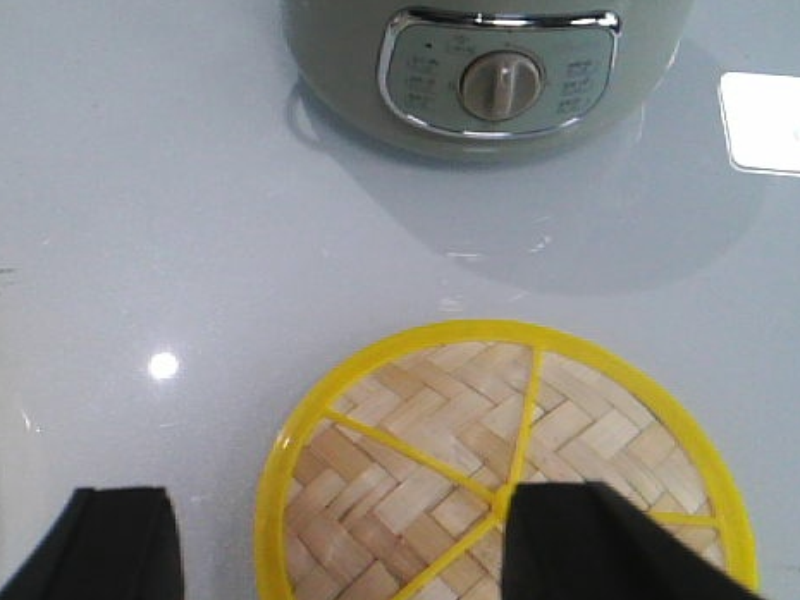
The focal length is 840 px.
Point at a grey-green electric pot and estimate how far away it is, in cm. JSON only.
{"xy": [480, 43], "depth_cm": 42.0}
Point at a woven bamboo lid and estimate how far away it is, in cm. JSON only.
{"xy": [396, 468], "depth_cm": 38.3}
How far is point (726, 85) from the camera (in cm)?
56.1
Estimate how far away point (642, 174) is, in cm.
51.9
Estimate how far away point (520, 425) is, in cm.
39.2
